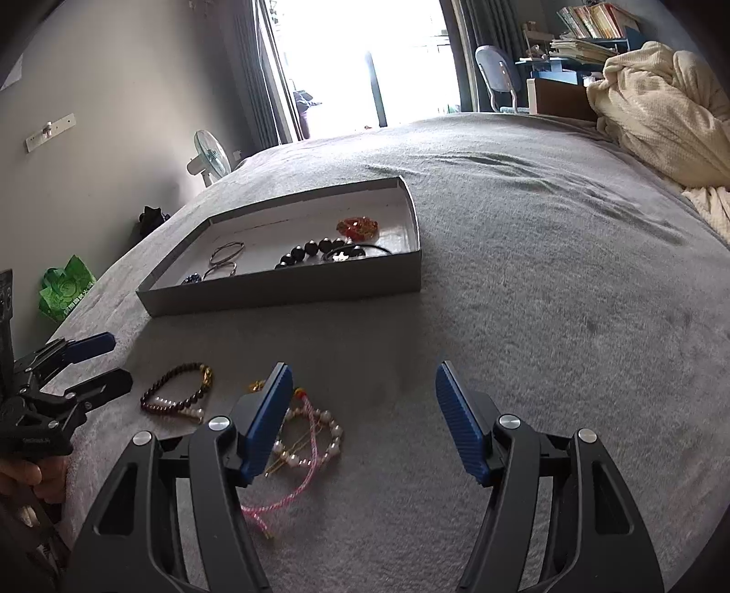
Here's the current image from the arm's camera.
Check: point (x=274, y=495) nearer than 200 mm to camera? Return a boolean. True
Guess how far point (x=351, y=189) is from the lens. 344 mm.
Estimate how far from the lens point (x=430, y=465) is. 112 mm.
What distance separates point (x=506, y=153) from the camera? 482 mm.
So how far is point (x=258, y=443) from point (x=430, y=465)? 81 mm.
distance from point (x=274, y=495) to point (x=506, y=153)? 656 mm.
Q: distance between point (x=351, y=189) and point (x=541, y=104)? 1021 mm.
